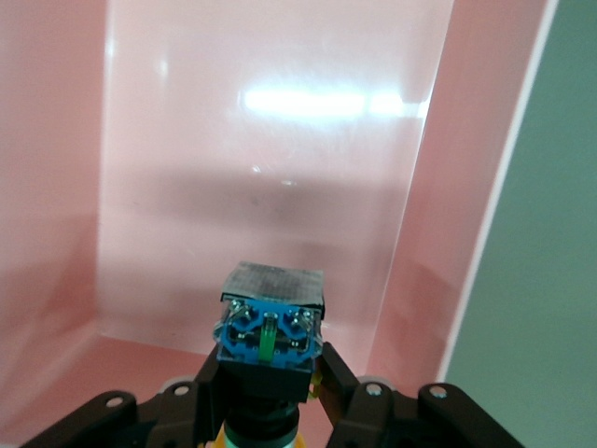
Distance to pixel [76, 361] exceeds distance to the button located at [270, 341] by how much? approximately 13.0 centimetres
Distance to pixel [157, 309] exceeds distance to pixel [345, 15] by how much? approximately 5.3 centimetres
Distance to pixel [302, 234] exceeds distance to pixel [386, 389] by how much? approximately 15.3 centimetres
What distance is pixel [471, 404] from the camera at? approximately 10.2 centimetres
How far from the camera would you say pixel [98, 203] is? approximately 25.5 centimetres
